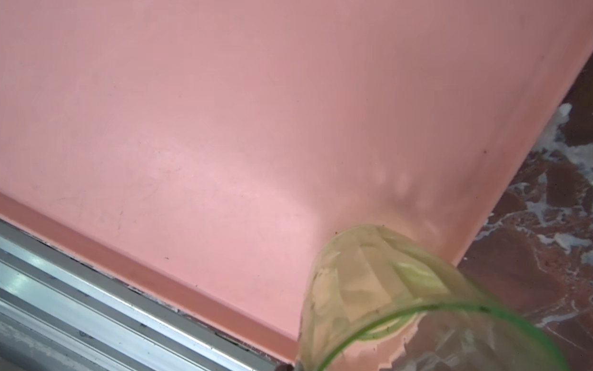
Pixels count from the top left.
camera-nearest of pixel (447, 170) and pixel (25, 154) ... pixel (447, 170)
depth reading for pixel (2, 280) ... 220mm
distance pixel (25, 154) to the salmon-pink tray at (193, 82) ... 116mm
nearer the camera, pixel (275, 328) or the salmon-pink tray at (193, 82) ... the salmon-pink tray at (193, 82)
